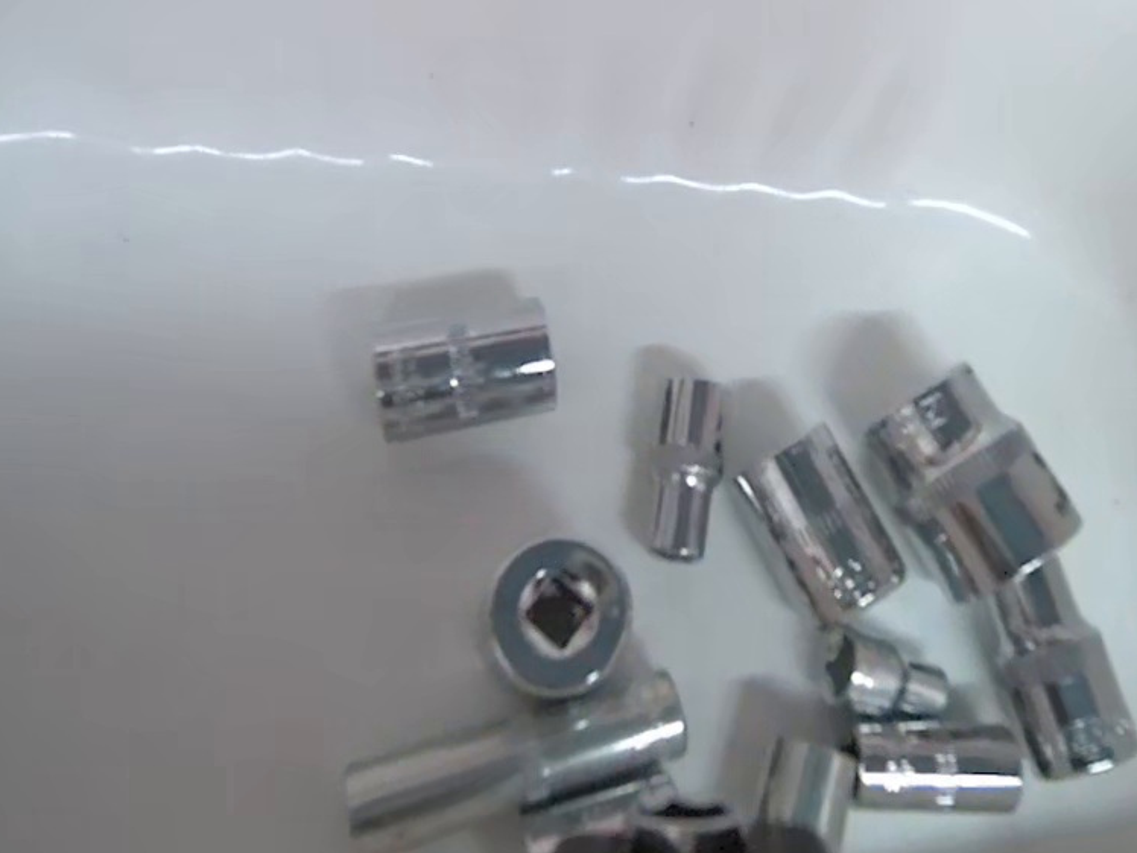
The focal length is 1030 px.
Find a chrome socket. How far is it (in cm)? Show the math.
Location: (984, 502)
Opposite edges: (909, 523), (1031, 442)
Span in pixels = sqrt((1031 - 909)**2 + (523 - 442)**2) = 146 px
Physical span ~ 2.2 cm
Distance = focal length * physical span / span in pixels = 1030 * 2.2 / 146 = 15.5 cm
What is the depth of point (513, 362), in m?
0.155
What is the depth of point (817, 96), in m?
0.163
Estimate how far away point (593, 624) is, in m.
0.142
